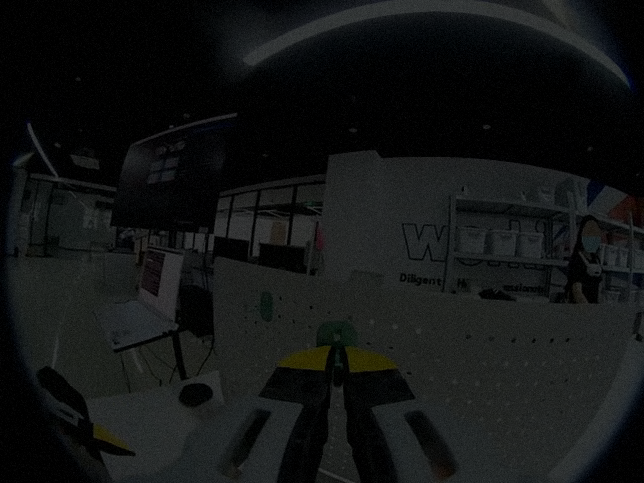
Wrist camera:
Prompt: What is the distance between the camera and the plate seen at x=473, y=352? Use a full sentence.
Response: The z-distance from the camera to the plate seen at x=473, y=352 is 15.5cm.

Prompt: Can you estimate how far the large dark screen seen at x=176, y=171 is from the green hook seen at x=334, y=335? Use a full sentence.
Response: The distance of the green hook seen at x=334, y=335 from the large dark screen seen at x=176, y=171 is about 64.7cm.

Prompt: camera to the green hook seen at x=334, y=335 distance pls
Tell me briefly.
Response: The depth of the green hook seen at x=334, y=335 is 12.1cm.

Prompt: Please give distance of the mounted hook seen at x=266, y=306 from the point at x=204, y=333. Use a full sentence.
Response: The distance from the mounted hook seen at x=266, y=306 to the point at x=204, y=333 is 258.5cm.

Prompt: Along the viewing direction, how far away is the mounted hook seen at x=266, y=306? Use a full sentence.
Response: Seen from the camera, the mounted hook seen at x=266, y=306 lies at a depth of 28.6cm.

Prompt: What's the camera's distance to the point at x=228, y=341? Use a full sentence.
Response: From where the picture was taken, the point at x=228, y=341 is about 33.6cm away.

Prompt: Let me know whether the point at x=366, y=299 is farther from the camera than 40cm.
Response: no

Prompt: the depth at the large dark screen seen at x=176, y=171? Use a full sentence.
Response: From the lens, the large dark screen seen at x=176, y=171 is about 47.2cm away.

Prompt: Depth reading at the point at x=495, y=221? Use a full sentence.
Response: Relative to the camera, the point at x=495, y=221 sits at a depth of 206.5cm.

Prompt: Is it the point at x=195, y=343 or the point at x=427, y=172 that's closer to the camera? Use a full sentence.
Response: When the point at x=195, y=343 and the point at x=427, y=172 are compared by distance to the camera, the closer is the point at x=195, y=343.

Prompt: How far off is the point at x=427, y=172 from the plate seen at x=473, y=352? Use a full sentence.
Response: The distance separating the plate seen at x=473, y=352 and the point at x=427, y=172 is roughly 283.3cm.

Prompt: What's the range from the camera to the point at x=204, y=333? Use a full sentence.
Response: Seen from the camera, the point at x=204, y=333 lies at a depth of 213.2cm.

